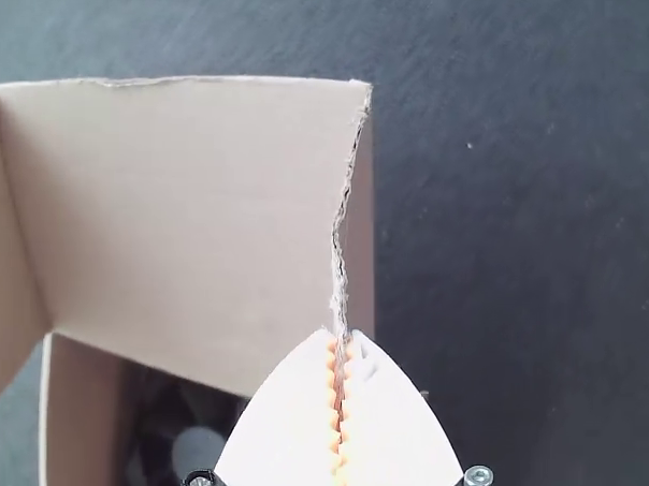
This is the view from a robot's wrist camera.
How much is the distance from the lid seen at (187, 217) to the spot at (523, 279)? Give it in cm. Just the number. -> 16.9
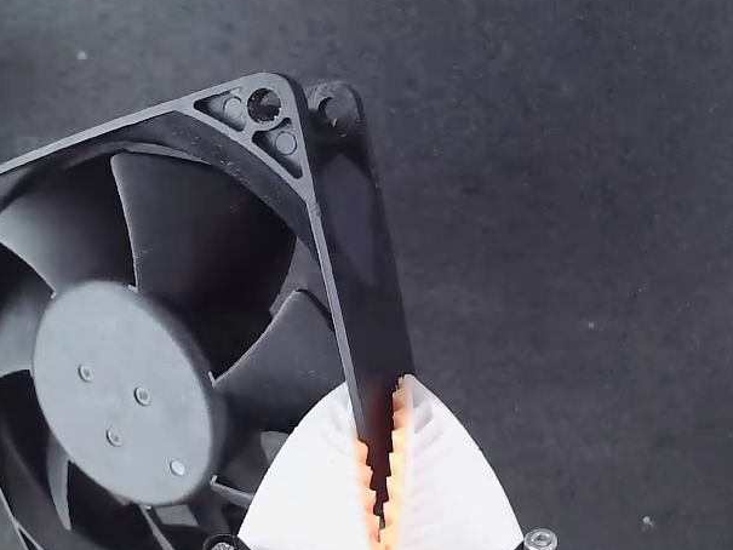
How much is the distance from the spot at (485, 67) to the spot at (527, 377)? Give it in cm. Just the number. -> 9.9
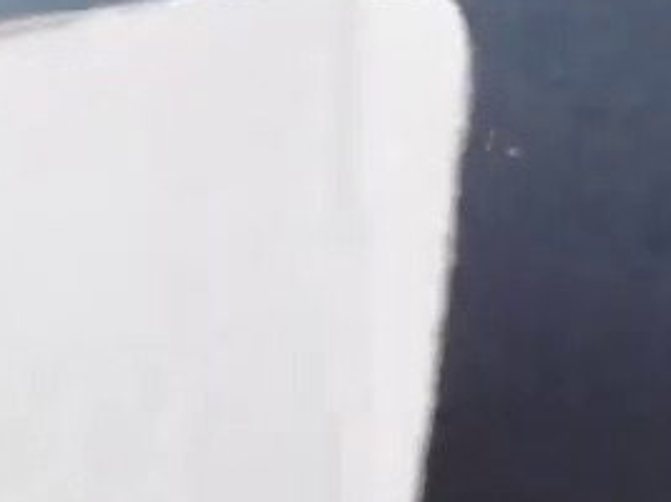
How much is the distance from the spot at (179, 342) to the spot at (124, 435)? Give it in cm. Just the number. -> 2.0
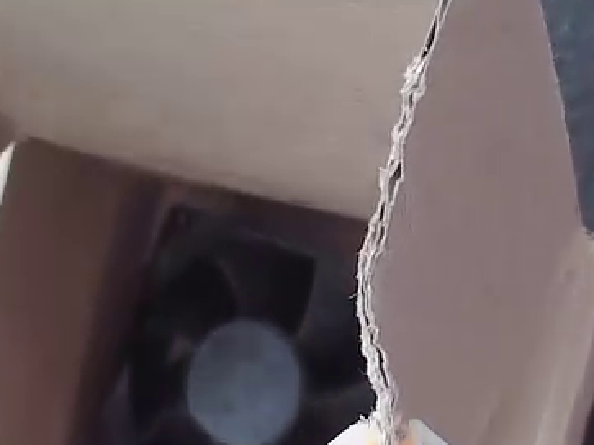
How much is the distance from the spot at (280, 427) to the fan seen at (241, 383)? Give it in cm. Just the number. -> 1.9
